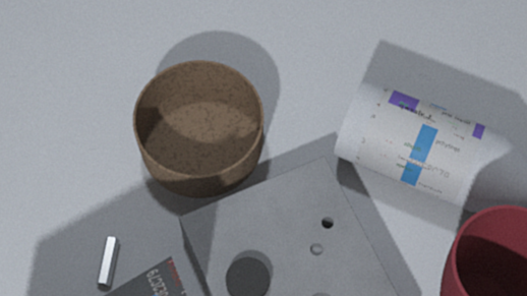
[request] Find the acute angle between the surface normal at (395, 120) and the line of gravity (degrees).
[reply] 9
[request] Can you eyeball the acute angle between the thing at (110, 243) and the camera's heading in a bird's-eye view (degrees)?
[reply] 7
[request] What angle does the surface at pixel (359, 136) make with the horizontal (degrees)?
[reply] 47
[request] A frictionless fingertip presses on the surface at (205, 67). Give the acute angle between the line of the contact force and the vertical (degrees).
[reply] 88
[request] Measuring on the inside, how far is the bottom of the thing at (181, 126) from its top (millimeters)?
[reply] 35
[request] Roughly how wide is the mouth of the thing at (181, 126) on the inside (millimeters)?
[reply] 81
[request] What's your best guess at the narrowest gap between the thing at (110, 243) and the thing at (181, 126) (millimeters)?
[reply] 46
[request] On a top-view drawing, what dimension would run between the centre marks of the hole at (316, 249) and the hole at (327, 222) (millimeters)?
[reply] 19
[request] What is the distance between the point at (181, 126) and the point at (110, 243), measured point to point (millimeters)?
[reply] 95
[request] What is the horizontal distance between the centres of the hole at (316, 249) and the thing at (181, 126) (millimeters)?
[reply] 114
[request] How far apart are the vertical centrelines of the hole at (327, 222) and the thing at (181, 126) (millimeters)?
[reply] 107
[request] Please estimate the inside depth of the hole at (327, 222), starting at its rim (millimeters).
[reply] 16
